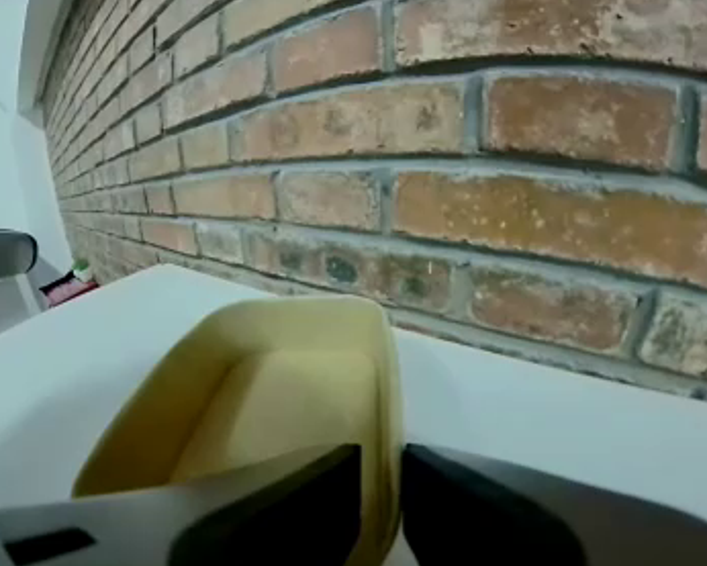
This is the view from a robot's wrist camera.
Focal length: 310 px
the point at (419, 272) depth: 22 cm
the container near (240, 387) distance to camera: 18 cm
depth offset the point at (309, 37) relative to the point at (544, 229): 4 cm
